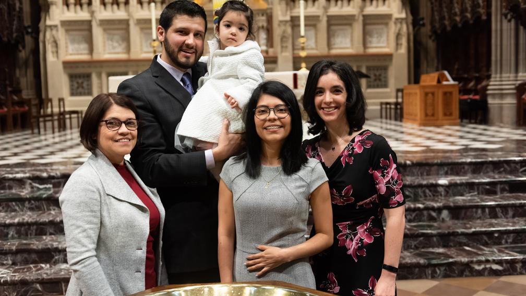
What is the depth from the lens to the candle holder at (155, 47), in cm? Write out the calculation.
Edge pixels: (155, 39), (155, 55)
Actual size parallel to the image plane ≈ 19.9 cm
Size in the image = 55 - 39 = 16 px
Focal length ≈ 520 px
Depth = focal length · actual size / size in the image = 520 · 19.9 / 16 = 646.8 cm
